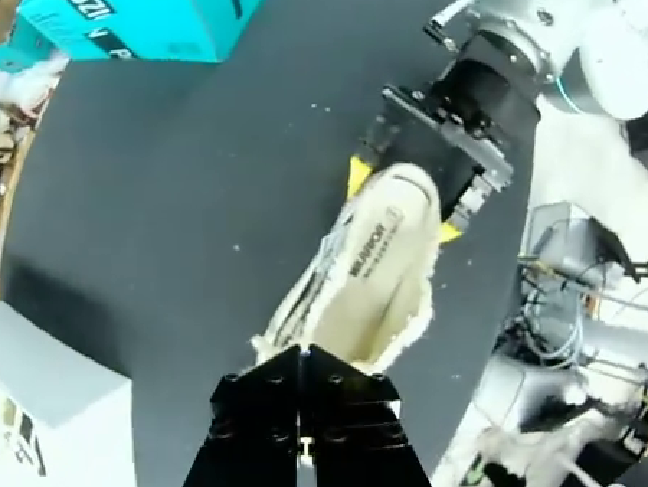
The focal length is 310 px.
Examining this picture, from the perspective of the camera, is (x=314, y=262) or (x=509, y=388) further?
(x=509, y=388)

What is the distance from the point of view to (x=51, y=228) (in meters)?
0.274

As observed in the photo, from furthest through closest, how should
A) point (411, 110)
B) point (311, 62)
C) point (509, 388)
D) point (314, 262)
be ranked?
point (509, 388)
point (311, 62)
point (314, 262)
point (411, 110)

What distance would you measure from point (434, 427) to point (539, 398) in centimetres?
79.1

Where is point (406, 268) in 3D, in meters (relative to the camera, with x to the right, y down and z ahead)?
(0.071, 0.022, 0.255)

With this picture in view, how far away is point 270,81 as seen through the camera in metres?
0.290

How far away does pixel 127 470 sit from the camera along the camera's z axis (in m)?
0.247

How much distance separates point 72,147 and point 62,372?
0.277m

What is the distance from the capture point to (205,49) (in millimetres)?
260

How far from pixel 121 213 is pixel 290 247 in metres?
0.193

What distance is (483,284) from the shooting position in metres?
0.291

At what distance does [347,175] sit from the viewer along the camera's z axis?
289 mm

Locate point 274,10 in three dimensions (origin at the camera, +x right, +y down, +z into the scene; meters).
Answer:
(-0.058, -0.290, 0.294)

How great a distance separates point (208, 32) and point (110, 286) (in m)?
0.289

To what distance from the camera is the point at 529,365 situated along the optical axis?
789 mm

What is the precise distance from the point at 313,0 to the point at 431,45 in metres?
0.159

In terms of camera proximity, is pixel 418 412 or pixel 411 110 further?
pixel 418 412

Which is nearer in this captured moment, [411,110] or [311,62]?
[411,110]

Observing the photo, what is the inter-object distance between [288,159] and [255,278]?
0.120m

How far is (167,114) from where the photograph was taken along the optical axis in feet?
0.936

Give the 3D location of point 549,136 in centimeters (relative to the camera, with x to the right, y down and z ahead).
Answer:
(107.7, -50.5, 108.7)

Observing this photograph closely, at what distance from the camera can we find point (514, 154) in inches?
11.75

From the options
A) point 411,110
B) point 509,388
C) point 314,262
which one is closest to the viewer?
point 411,110
